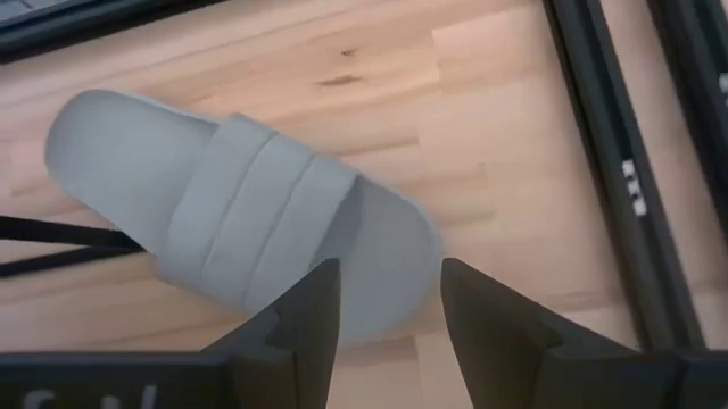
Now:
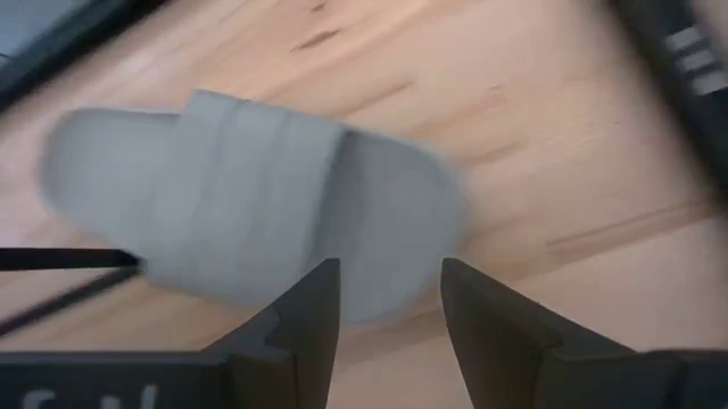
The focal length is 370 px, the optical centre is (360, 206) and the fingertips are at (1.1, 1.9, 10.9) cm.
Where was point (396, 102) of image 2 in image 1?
[398, 155]
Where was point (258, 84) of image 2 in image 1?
[277, 106]
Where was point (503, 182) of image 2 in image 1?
[472, 243]
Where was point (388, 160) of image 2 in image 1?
[384, 207]
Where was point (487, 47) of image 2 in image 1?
[484, 129]
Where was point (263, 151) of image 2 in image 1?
[282, 181]
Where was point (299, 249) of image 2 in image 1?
[303, 269]
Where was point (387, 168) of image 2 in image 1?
[379, 211]
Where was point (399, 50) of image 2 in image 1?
[411, 111]
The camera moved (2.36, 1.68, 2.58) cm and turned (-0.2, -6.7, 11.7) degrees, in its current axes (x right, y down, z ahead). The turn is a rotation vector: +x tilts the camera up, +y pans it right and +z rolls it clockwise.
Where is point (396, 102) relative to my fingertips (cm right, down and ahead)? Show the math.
In image 1: (398, 155)
Lens distortion: small
With the camera's turn undone = (398, 155) rotated by (0.2, 6.7, -11.7) degrees = (431, 142)
Parallax in y = 142 − 102 = 40 px
Pixels from centre = 142 − 206 = -64 px
Depth = (focal length × move down − pixels from centre × move ahead) ÷ parallax = (370 × 1.68 − (-64) × 2.58) ÷ 40 = (621.6 − (-165.12)) ÷ 40 = 786.72 ÷ 40 = 19.7 cm
Right of the camera = (x − centre x) × depth ÷ focal length = (396 − 360) × 19.7 ÷ 370 = 1.9 cm
Down from the camera = (y − centre y) × depth ÷ focal length = (102 − 206) × 19.7 ÷ 370 = -5.5 cm
Offset = (right, down, depth) − fingertips = (1.9, -5.5, 19.7) − (1.1, 1.9, 10.9) = (0.8, -7.4, 8.8) cm
Between the fingers? no
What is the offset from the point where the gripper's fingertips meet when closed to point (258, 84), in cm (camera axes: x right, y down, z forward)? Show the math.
In image 1: (277, 106)
Lens distortion: small
With the camera's turn undone = (277, 106) rotated by (0.2, 6.7, -11.7) degrees = (303, 121)
Parallax in x = 303 − 258 = 45 px
Pixels from centre = 303 − 360 = -57 px
Depth = (focal length × move right − pixels from centre × move ahead) ÷ parallax = (370 × 2.36 − (-57) × 2.58) ÷ 45 = (873.2 − (-147.06)) ÷ 45 = 1020.26 ÷ 45 = 22.7 cm
Right of the camera = (x − centre x) × depth ÷ focal length = (258 − 360) × 22.7 ÷ 370 = -6.3 cm
Down from the camera = (y − centre y) × depth ÷ focal length = (84 − 206) × 22.7 ÷ 370 = -7.5 cm
Offset = (right, down, depth) − fingertips = (-6.3, -7.5, 22.7) − (1.1, 1.9, 10.9) = (-7.4, -9.4, 11.8) cm
Between the fingers? no
